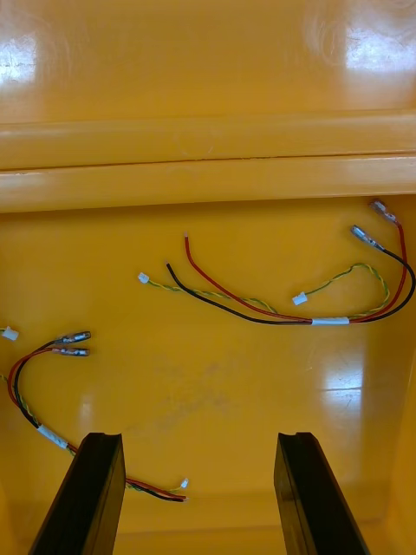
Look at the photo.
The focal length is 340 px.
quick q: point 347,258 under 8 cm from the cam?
nope
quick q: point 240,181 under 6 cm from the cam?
nope
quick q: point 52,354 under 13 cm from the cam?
nope
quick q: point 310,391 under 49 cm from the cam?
yep
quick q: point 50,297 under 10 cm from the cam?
nope
